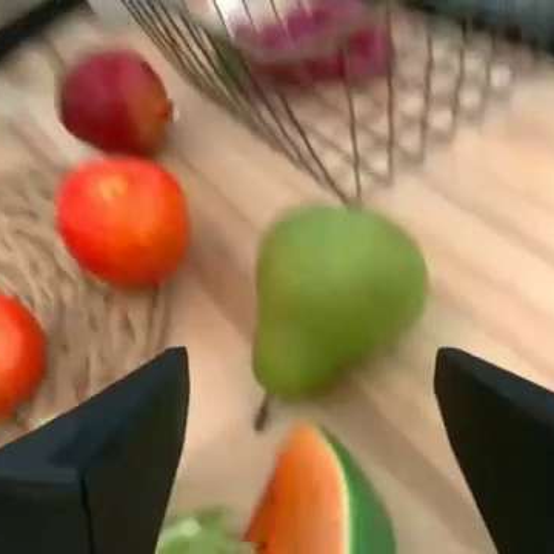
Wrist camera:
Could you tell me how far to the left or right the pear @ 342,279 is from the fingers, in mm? right by 17 mm
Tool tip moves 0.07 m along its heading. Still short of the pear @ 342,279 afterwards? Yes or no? yes
